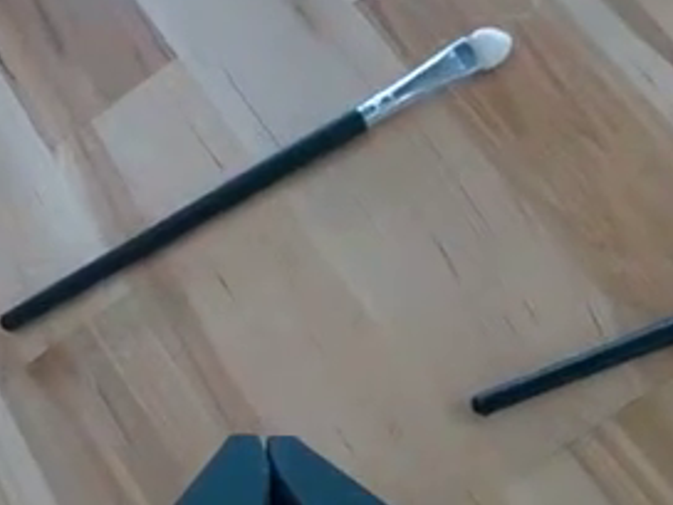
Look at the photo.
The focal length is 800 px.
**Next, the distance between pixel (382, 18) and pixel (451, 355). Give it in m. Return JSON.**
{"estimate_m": 0.088}

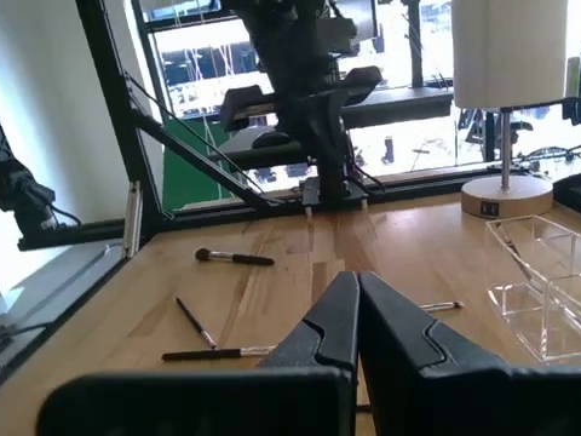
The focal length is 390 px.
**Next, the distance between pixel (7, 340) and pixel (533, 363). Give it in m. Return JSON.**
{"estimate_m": 0.555}

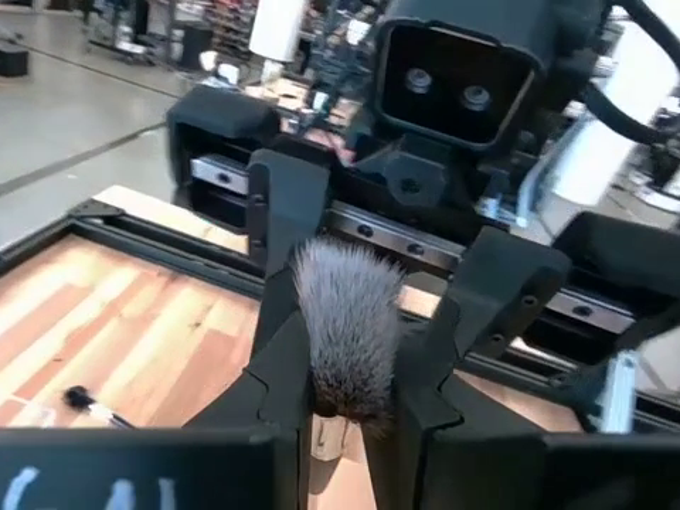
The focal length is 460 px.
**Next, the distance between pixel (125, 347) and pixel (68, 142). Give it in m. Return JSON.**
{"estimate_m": 2.919}

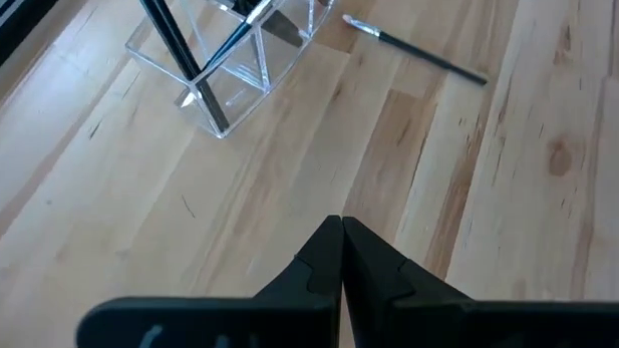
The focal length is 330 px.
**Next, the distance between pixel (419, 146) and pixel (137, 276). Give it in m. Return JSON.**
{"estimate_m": 0.235}

